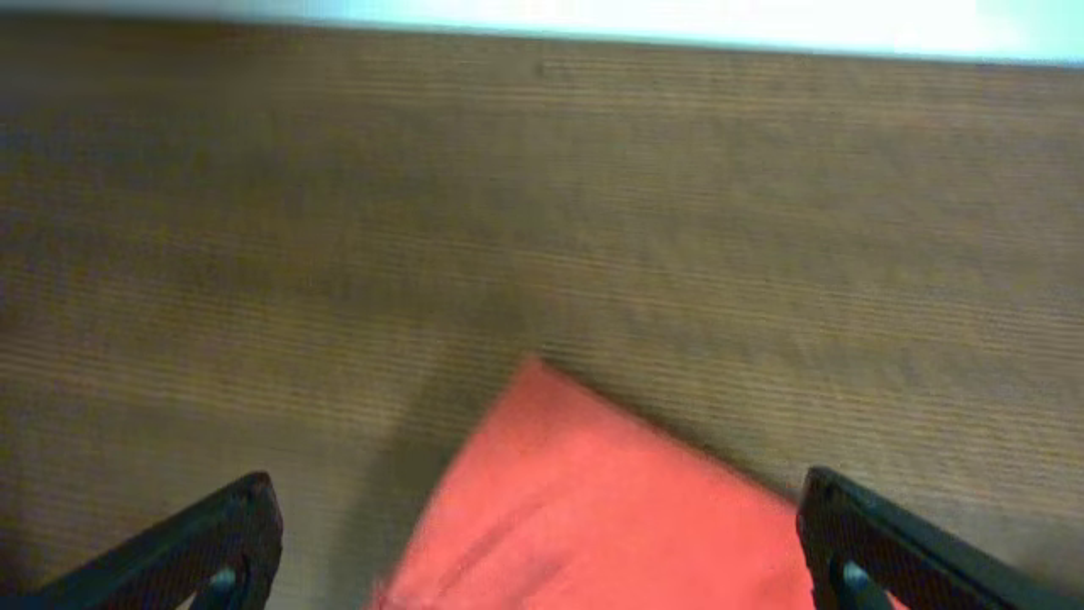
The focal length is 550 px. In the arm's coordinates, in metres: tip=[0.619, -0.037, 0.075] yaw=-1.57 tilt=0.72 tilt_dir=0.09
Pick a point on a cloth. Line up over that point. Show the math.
Cloth: at (585, 515)
Going straight down, the gripper lands at: (557, 479)
Offset right in the picture ≈ 0.008 m
Offset up in the picture ≈ -0.010 m
Picture right, in the arm's axes = (cos(yaw), sin(yaw)) = (cos(-1.57), sin(-1.57)) = (0.001, -1.000)
Picture up, in the arm's axes = (-sin(yaw), cos(yaw)) = (1.000, 0.001)
Move = offset right × picture right + offset up × picture up = 0.008 × (0.001, -1.000) + (-0.010) × (1.000, 0.001) = (-0.010, -0.008) m
Target = tip + move = (0.619, -0.037) + (-0.010, -0.008) = (0.609, -0.045) m
Distance to move = √((-0.010)² + (-0.008)²) = 0.013 m
Lined up to begin with (within 0.02 m)? 0.013 < 0.02, so yes
